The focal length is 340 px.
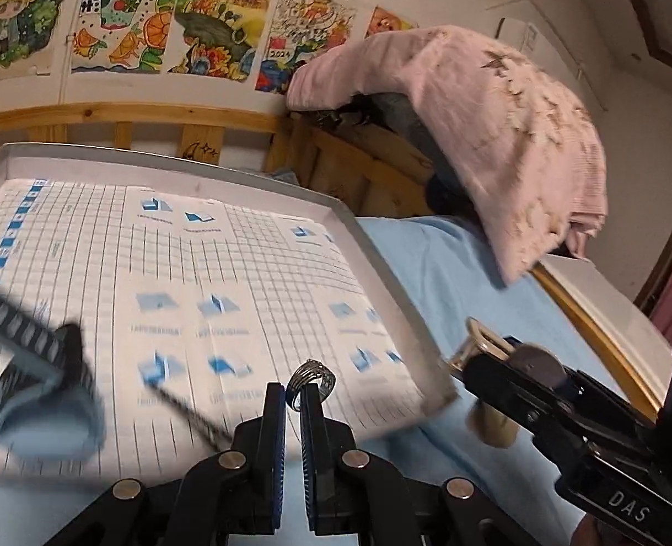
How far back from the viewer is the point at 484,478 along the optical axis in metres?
0.189

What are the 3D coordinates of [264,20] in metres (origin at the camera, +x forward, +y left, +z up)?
(0.752, 0.168, 0.722)

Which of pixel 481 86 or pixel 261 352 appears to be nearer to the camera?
pixel 261 352

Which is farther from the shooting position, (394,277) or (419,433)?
(394,277)

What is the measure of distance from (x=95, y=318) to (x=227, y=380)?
0.084m

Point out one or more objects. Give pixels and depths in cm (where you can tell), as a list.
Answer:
- small silver ring [312,377]
- clip [480,338]: 14.9 cm
- grey tray [398,309]: 29.1 cm

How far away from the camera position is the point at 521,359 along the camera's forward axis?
0.431 feet

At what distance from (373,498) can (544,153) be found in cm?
47.4

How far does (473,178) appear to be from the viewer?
438 mm

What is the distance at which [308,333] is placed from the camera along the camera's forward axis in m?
0.236

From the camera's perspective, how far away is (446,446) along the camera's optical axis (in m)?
0.212

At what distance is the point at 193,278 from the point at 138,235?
0.054 metres

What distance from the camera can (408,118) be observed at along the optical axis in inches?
21.49

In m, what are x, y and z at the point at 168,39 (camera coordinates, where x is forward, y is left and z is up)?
(0.662, 0.408, 0.637)

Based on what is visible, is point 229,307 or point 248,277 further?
point 248,277

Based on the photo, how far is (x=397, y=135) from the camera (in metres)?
0.698

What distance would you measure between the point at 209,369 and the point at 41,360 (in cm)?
11.4

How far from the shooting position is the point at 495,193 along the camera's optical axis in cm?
40.2
